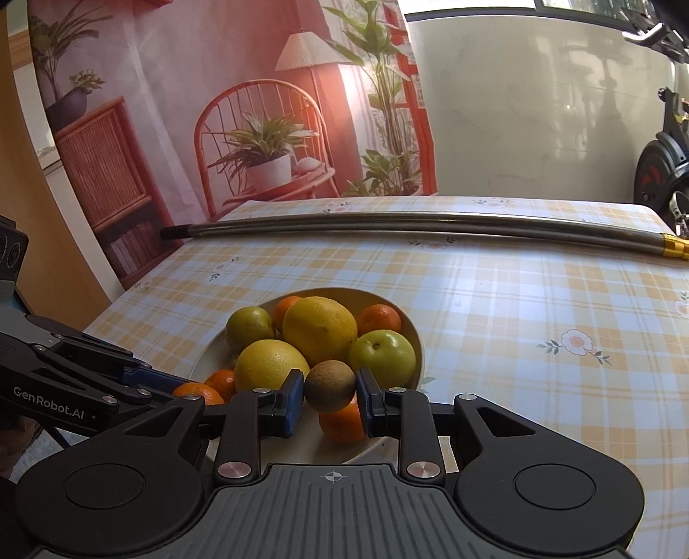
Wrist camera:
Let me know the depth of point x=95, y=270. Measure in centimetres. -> Roughly 92.6cm.
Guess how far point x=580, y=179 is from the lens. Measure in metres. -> It's about 1.043m away.
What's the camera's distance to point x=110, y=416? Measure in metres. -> Approximately 0.110m.
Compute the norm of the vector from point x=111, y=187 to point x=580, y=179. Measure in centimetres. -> It's about 174.5cm.
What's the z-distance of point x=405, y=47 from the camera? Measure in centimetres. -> Around 91.9cm.
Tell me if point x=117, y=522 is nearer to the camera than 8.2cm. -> yes
